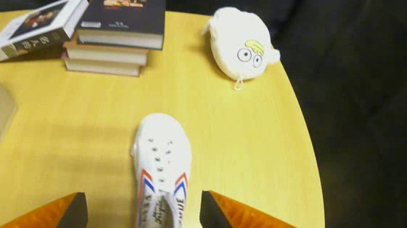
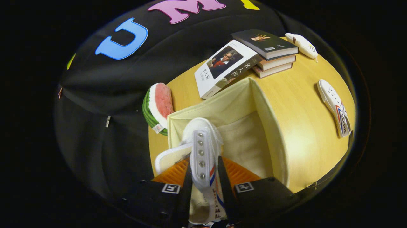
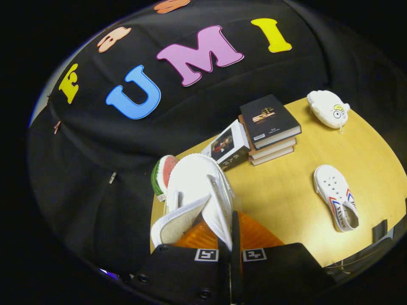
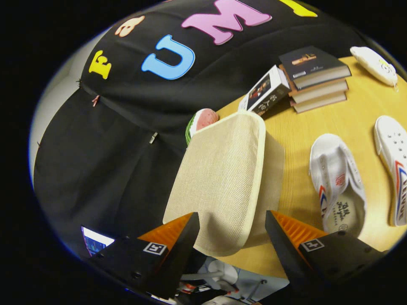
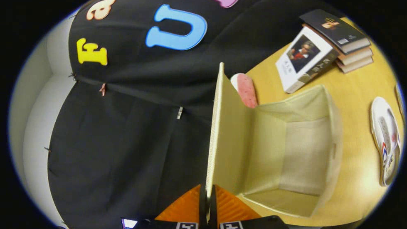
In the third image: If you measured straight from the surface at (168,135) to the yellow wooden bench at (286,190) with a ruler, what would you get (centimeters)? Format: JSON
{"result_cm": 73.0}
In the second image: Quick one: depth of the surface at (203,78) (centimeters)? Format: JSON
{"result_cm": 38.4}
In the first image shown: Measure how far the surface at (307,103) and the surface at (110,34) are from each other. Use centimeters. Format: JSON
{"result_cm": 84.5}
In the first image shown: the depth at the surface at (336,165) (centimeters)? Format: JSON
{"result_cm": 78.4}
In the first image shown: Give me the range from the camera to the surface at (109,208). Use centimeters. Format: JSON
{"result_cm": 31.0}
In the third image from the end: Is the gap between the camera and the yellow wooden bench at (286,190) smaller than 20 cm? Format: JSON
{"result": false}
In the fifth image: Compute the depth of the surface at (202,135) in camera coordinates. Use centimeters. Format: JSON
{"result_cm": 107.9}
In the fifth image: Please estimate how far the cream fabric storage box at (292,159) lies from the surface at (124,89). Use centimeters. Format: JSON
{"result_cm": 110.6}
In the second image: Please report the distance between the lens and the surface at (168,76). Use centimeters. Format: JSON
{"result_cm": 60.1}
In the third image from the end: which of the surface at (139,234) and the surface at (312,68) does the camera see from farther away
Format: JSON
{"result": "surface at (139,234)"}
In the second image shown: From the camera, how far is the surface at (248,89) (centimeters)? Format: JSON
{"result_cm": 18.3}
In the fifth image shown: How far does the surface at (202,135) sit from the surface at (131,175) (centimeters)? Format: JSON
{"result_cm": 65.8}
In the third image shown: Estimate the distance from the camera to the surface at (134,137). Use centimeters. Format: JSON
{"result_cm": 82.6}
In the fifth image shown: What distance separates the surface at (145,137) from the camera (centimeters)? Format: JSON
{"result_cm": 90.8}
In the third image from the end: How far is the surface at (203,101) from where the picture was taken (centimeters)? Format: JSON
{"result_cm": 71.1}
